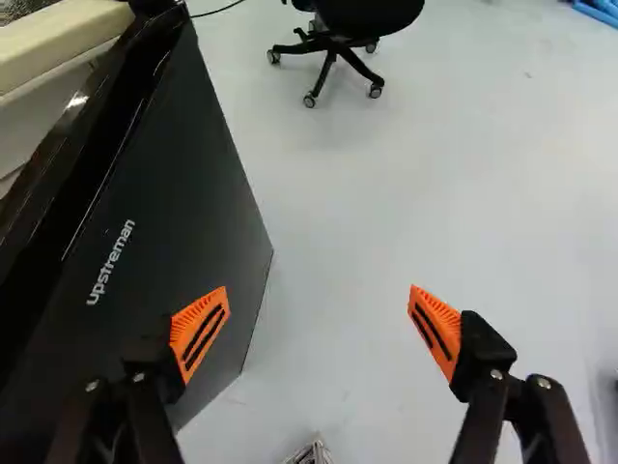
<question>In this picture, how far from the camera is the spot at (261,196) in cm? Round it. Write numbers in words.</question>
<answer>one hundred six centimetres</answer>
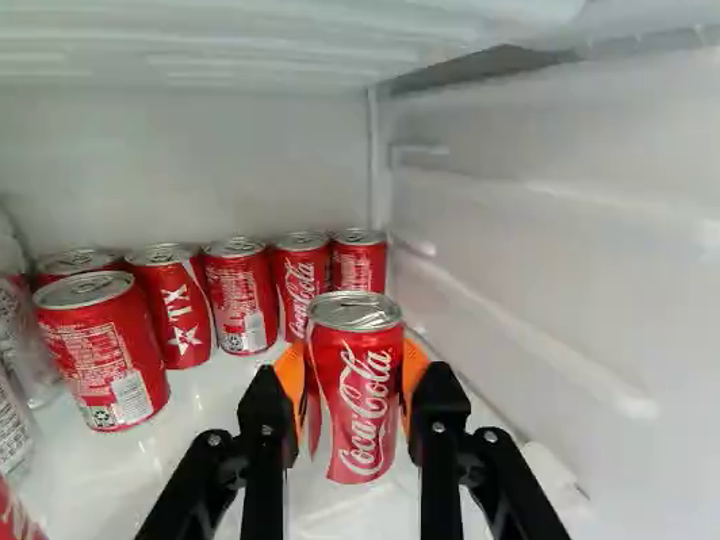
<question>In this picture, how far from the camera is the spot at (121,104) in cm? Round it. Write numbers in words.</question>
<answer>twenty-six centimetres</answer>
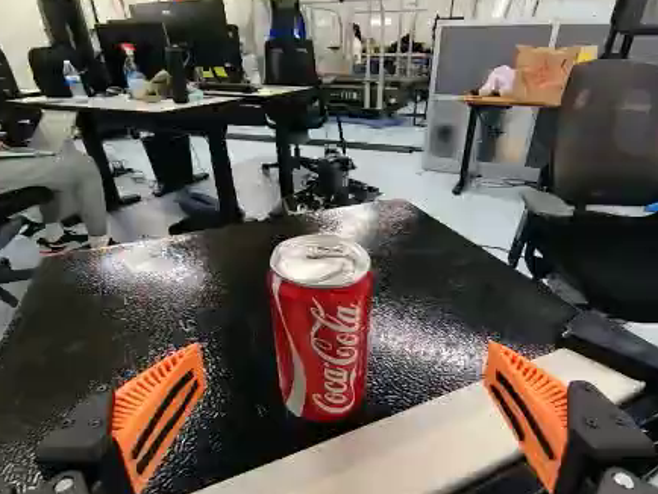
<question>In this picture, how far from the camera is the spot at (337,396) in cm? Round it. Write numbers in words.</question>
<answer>twenty-one centimetres</answer>
